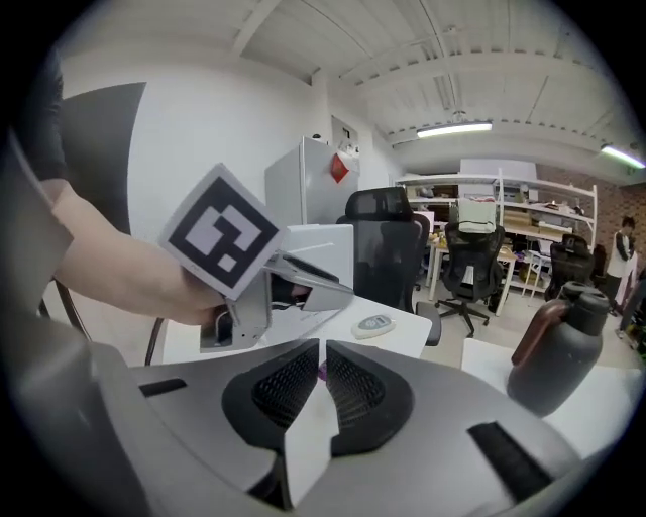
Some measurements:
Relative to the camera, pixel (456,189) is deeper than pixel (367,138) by 102.6 cm.
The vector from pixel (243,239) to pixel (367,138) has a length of 237.4 cm.
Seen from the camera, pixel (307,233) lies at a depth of 30.7 cm.
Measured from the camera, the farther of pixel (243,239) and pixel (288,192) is pixel (288,192).
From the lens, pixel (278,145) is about 112.2 cm away.
